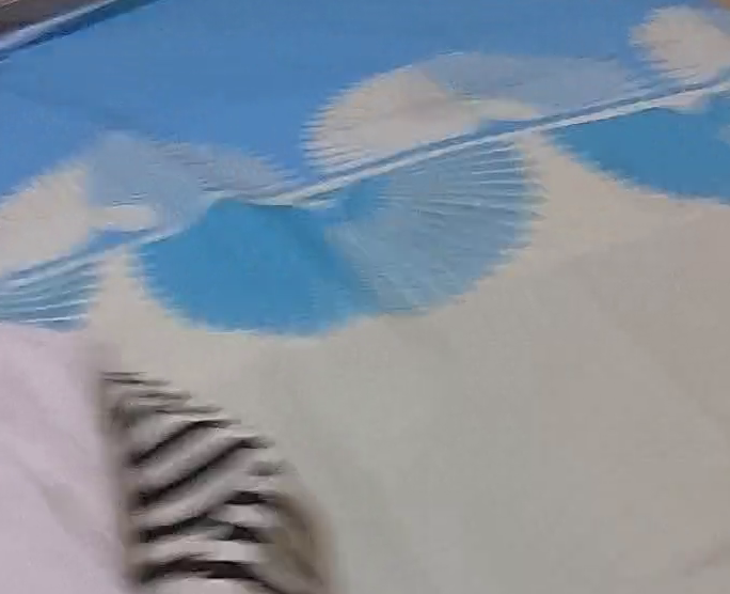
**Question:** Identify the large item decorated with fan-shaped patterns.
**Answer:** A patterned cloth, likely a bedspread

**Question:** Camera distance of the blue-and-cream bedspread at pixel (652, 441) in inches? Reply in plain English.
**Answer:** Along the camera's viewing axis, the blue-and-cream bedspread at pixel (652, 441) is 12.9 inches out.

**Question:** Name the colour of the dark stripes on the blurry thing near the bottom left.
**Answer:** Black

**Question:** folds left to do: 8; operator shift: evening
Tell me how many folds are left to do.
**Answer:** There are 8 folds left to do.

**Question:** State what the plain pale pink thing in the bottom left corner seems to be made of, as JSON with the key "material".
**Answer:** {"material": "fabric"}

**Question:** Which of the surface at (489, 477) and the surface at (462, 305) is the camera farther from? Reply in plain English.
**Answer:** Between the surface at (489, 477) and the surface at (462, 305), the more distant from the lens is the surface at (462, 305).

